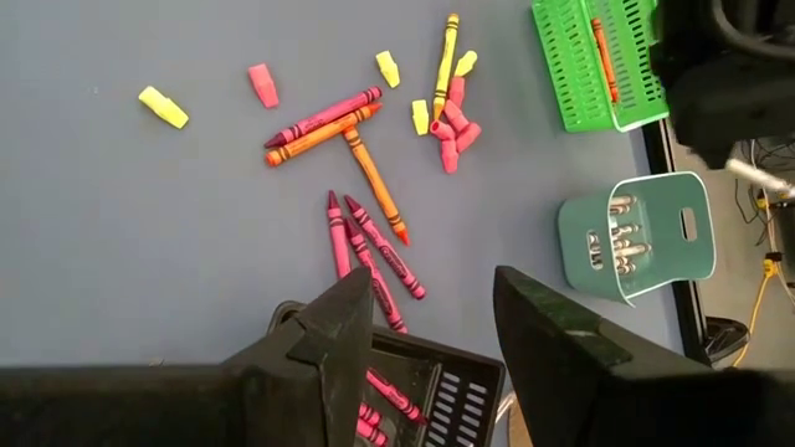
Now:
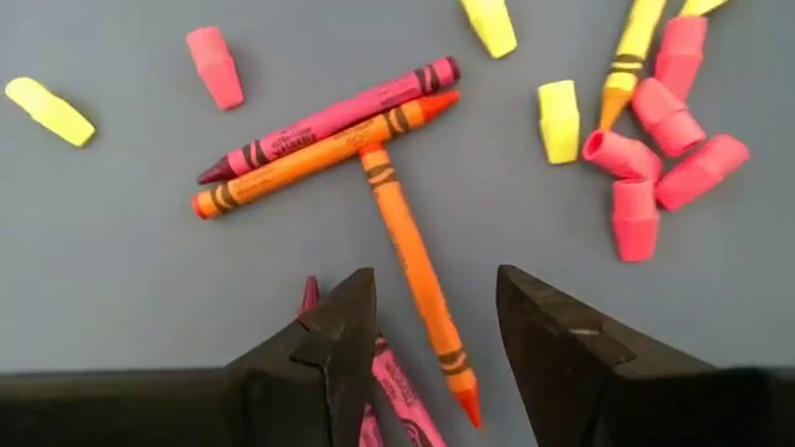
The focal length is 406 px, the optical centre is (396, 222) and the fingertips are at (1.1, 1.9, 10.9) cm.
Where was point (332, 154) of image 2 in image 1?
[335, 131]
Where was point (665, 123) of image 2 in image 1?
[456, 118]
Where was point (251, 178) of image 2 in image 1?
[297, 143]
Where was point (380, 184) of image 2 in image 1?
[357, 145]
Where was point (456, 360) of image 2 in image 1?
[396, 219]
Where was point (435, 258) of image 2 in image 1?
[383, 178]
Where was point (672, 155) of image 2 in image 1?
[459, 130]
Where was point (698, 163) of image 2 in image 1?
[467, 133]
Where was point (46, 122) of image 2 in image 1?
[162, 114]
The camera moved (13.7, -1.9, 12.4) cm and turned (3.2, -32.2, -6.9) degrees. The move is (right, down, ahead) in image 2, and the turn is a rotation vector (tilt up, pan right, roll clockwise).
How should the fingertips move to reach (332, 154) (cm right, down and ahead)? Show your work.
Same point in image 1: (335, 131)
Lens distortion: small
Without the rotation = (335, 131) rotated by (-3.2, 32.2, 6.9) degrees = (584, 156)
Shift in x = 584 - 332 = 252 px
Pixels from centre = 584 - 396 = 188 px
Depth = (focal length · move right - pixels from centre · move ahead) / shift = (406 · 13.7 - 188 · 12.4) / 252 = (5562.2 - 2331.2) / 252 = 3231 / 252 = 12.8 cm
Right of the camera = (x - centre x) · depth / focal length = (332 - 396) · 12.8 / 406 = -2.0 cm
Down from the camera = (y - centre y) · depth / focal length = (154 - 222) · 12.8 / 406 = -2.1 cm
From the fingertips = (right, down, depth) - fingertips = (-2.0, -2.1, 12.8) - (1.1, 1.9, 10.9) = (-3.1, -4.0, 1.9) cm
Between the fingers? no
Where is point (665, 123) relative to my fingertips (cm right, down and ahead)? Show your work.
Same point in image 1: (456, 118)
Lens distortion: small
Without the rotation = (456, 118) rotated by (-3.2, 32.2, 6.9) degrees = (757, 141)
Shift in x = 757 - 665 = 92 px
Pixels from centre = 757 - 396 = 361 px
Depth = (focal length · move right - pixels from centre · move ahead) / shift = (406 · 13.7 - 361 · 12.4) / 92 = (5562.2 - 4476.4) / 92 = 1085.8 / 92 = 11.8 cm
Right of the camera = (x - centre x) · depth / focal length = (665 - 396) · 11.8 / 406 = 7.8 cm
Down from the camera = (y - centre y) · depth / focal length = (123 - 222) · 11.8 / 406 = -2.9 cm
From the fingertips = (right, down, depth) - fingertips = (7.8, -2.9, 11.8) - (1.1, 1.9, 10.9) = (6.7, -4.8, 0.9) cm
Between the fingers? no
